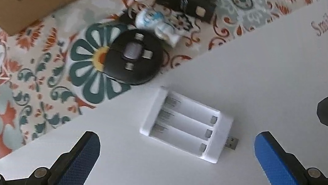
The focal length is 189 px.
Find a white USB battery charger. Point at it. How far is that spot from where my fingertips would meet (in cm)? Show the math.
Where the fingertips would meet: at (177, 128), depth ≈ 13.1 cm
White USB battery charger: at (187, 124), depth ≈ 16.8 cm
Ahead = object depth − fingertip depth = 16.8 − 13.1 = 3.7 cm
Right of the fingertips ≈ 0.9 cm
Down from the fingertips ≈ 0.6 cm
Distance = √(ahead² + right² + down²) = √(3.7² + 0.9² + 0.6²) = 3.9 cm
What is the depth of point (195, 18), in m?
0.21
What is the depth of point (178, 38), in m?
0.18
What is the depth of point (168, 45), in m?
0.20
